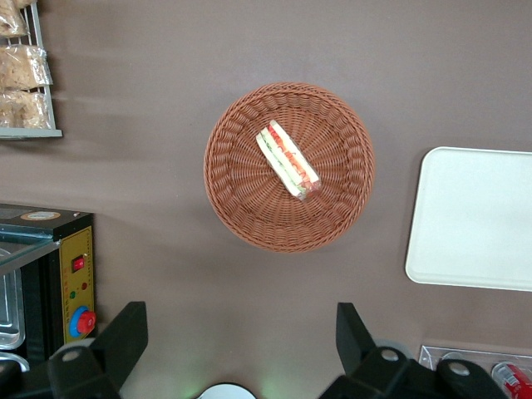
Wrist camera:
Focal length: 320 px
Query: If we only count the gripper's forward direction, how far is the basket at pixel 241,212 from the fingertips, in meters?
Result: 0.445 meters.
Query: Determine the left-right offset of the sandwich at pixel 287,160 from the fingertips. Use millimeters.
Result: 44 millimeters to the right.
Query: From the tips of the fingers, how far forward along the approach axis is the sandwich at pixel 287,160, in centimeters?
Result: 36.0 centimeters.
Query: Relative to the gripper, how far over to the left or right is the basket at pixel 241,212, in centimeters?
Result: 3.6 centimeters to the left.
